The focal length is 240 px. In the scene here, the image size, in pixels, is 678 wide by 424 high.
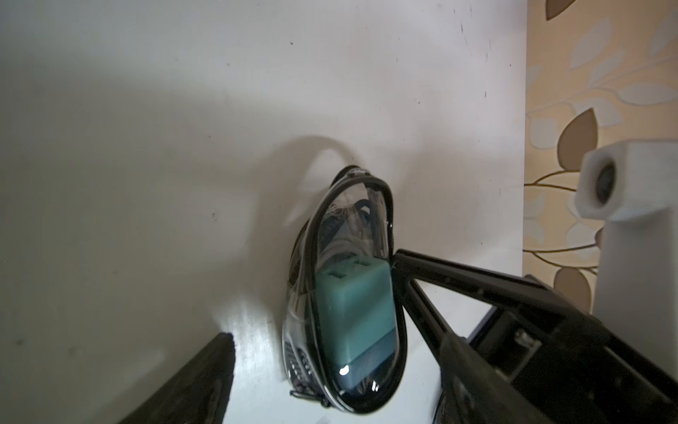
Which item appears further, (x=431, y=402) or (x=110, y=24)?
(x=431, y=402)

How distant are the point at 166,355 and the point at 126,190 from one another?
56mm

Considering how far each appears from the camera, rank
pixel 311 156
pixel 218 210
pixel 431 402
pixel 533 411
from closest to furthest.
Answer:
pixel 533 411 < pixel 218 210 < pixel 311 156 < pixel 431 402

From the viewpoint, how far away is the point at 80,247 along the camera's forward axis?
7.0 centimetres

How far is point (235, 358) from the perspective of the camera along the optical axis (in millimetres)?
102

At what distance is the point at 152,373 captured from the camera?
0.08m

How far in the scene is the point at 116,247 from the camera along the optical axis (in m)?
0.07

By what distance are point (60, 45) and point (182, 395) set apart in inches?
3.81

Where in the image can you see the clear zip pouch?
[349,228]

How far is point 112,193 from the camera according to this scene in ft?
0.24

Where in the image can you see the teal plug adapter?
(352,312)

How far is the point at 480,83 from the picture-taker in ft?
0.96

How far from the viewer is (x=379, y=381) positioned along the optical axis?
0.13m

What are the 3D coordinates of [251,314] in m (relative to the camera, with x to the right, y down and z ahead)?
(-0.039, 0.043, 0.107)

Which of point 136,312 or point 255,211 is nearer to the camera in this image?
point 136,312

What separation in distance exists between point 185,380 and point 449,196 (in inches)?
9.43

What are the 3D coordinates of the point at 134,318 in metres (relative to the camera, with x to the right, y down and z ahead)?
(-0.068, 0.034, 0.079)

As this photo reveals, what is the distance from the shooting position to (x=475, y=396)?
0.07 meters

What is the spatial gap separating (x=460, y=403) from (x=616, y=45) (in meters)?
0.66
